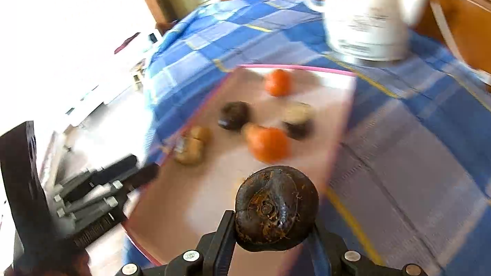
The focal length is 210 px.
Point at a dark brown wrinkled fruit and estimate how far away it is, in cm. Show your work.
Pixel: (278, 200)
Edge pixels: (277, 166), (277, 250)
Size in the image = 250 - 166 = 84 px
Real size ≈ 4.3 cm
Distance from the camera = focal length · real size / size in the image = 210 · 4.3 / 84 = 10.8 cm
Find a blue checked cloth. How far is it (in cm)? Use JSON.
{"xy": [439, 182], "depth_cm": 17.2}
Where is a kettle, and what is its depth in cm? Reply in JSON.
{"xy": [368, 16], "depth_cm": 22.5}
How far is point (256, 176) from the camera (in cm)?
11.2
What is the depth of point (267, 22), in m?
0.50
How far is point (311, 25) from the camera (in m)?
0.39
